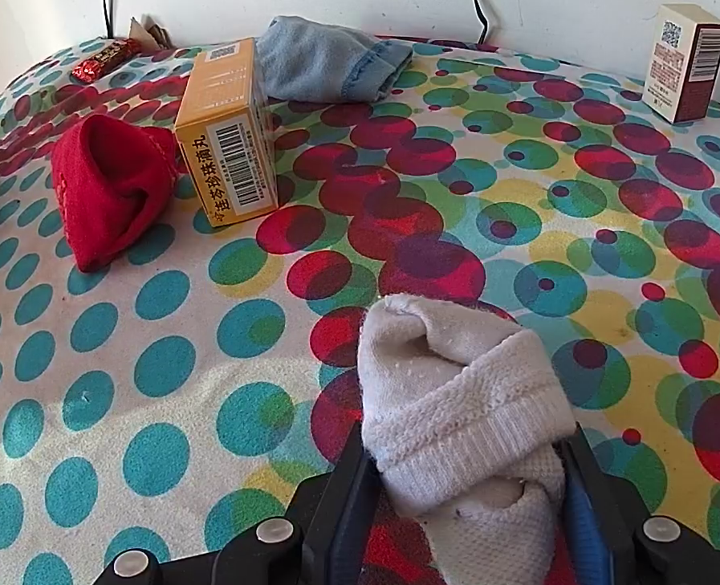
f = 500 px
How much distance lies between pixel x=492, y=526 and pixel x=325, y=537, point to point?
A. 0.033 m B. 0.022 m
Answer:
A
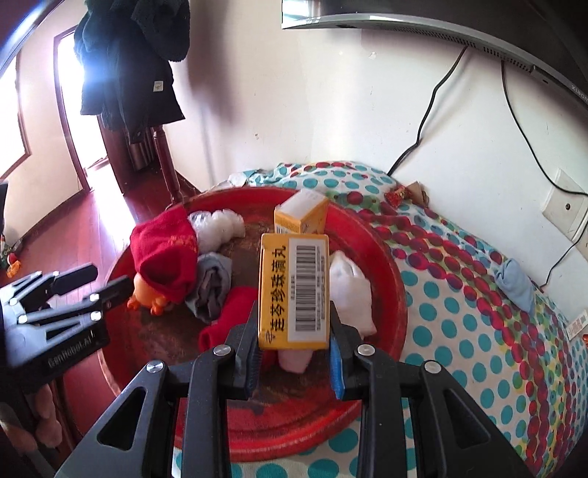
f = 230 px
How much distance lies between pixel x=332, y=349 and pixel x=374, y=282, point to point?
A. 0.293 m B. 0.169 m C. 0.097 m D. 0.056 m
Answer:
B
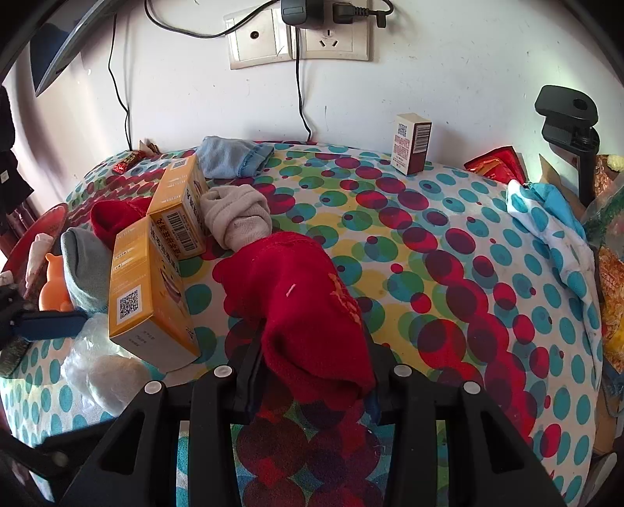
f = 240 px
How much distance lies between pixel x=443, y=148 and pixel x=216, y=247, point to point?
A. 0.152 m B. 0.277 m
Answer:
B
